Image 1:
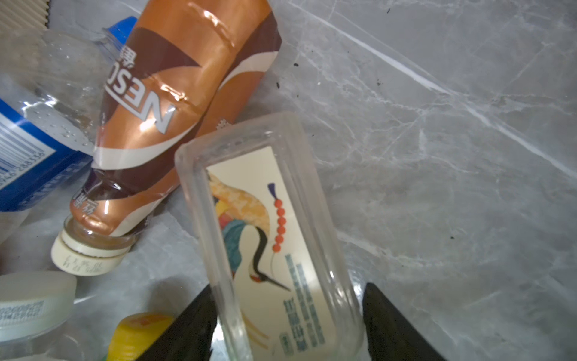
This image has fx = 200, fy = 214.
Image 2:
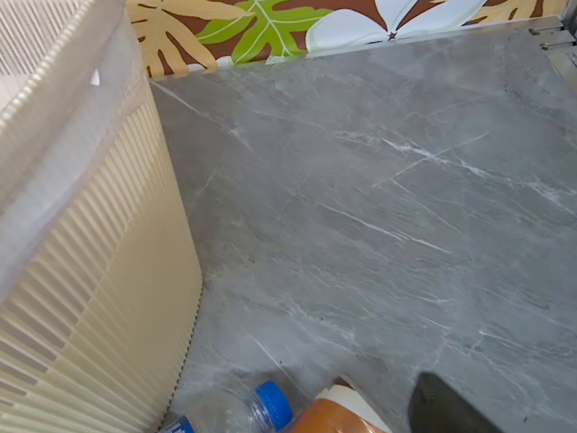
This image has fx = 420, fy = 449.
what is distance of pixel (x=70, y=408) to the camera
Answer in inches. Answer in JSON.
{"estimate_in": 8.2}
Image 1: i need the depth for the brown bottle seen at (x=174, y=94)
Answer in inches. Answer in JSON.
{"estimate_in": 3.5}
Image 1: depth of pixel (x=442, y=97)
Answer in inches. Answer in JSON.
{"estimate_in": 5.8}
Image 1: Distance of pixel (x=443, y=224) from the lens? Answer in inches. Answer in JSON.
{"estimate_in": 5.4}
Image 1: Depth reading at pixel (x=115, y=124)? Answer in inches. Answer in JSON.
{"estimate_in": 3.6}
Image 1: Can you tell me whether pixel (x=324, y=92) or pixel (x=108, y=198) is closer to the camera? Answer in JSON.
{"estimate": "pixel (x=108, y=198)"}
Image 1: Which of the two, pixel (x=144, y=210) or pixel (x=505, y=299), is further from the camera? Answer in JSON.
{"estimate": "pixel (x=505, y=299)"}
